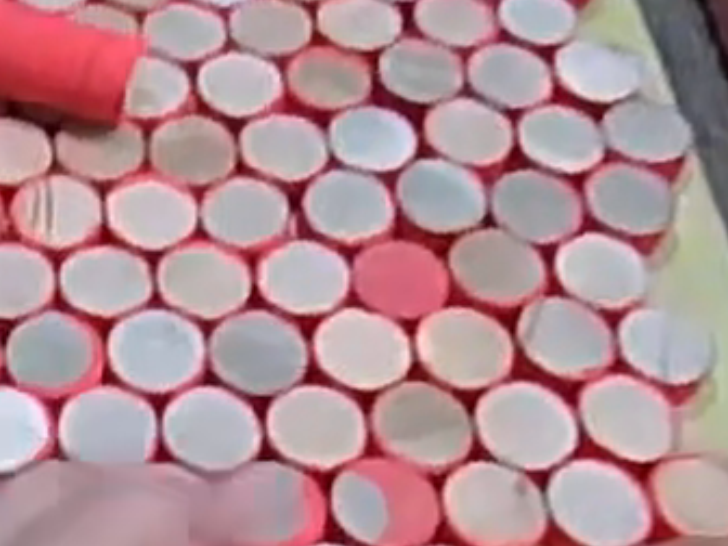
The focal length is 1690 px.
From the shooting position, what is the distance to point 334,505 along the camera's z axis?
14.18 inches

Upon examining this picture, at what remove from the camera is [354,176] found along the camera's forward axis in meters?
0.417

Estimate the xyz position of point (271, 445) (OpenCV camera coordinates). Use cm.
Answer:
(-2.0, 3.7, 36.7)

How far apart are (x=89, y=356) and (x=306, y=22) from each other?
12.2 centimetres

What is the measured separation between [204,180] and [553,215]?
8.3cm

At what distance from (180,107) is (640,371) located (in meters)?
0.125

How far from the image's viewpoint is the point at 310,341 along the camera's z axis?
38.5cm

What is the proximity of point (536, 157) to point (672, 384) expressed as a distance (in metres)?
0.069

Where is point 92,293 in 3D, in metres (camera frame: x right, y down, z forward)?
(-0.062, 0.005, 0.383)

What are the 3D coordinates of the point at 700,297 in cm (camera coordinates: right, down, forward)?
(7.7, 0.5, 42.0)

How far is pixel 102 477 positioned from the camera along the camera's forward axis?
28.7cm

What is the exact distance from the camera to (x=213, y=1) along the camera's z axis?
1.473 ft

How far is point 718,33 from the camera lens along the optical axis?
19.27 inches

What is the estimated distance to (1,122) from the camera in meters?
0.408

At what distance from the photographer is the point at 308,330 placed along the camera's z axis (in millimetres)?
387

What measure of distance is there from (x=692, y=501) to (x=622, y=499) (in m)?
0.015

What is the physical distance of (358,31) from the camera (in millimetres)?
450
